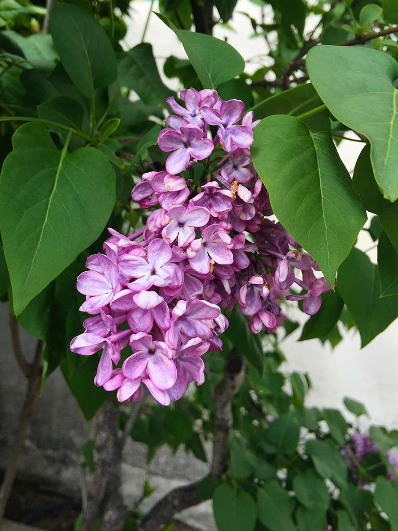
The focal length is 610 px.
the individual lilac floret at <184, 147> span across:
0.018 m
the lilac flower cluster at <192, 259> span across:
0.082 m
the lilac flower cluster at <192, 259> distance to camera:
0.220 m
